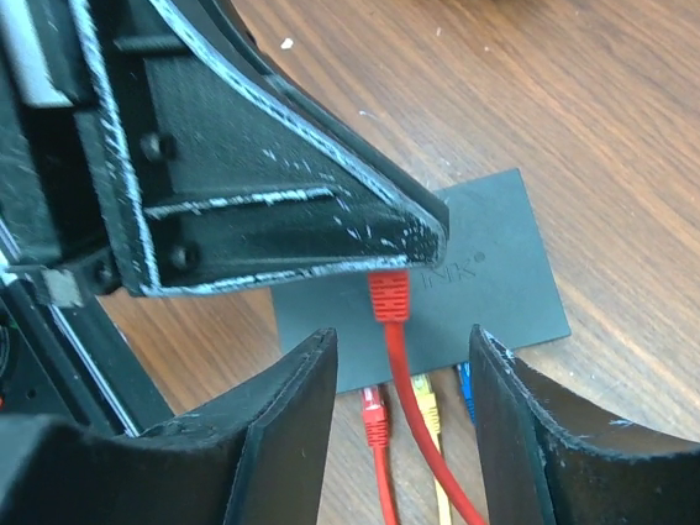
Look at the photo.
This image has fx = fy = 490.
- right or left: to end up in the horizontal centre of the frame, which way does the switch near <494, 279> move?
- left
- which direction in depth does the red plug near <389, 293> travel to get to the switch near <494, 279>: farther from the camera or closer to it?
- farther
